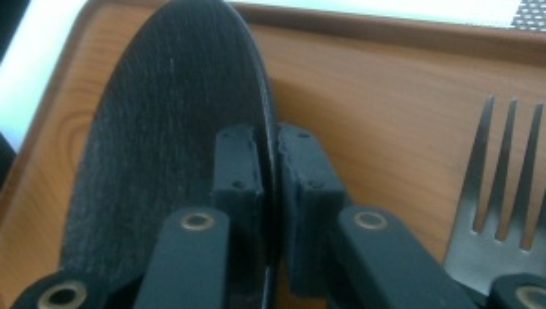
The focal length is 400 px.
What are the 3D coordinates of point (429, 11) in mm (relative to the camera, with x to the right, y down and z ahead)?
(58, -54, 153)

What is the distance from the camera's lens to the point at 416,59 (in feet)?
0.48

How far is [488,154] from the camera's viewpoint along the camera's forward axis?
0.423ft

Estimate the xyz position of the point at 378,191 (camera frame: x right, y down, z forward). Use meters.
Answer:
(0.036, 0.013, 0.146)

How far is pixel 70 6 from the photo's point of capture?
0.36 metres

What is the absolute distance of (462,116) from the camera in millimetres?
136

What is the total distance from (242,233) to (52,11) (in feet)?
1.35

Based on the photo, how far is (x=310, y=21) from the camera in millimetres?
175

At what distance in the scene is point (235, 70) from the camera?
147 millimetres

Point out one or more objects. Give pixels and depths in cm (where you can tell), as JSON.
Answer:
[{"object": "plate", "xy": [160, 138]}, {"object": "fork", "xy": [502, 258], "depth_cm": 11.9}, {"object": "tray", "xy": [389, 83], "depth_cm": 15.2}]

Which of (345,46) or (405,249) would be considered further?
(345,46)

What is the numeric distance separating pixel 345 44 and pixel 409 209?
0.07 m

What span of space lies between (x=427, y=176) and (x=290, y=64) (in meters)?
0.08

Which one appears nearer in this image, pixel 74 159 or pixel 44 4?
pixel 74 159

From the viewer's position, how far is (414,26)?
14.3cm

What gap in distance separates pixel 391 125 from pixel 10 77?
0.44 meters

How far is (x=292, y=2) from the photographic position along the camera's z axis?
19.4cm

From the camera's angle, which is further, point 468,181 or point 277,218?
point 468,181
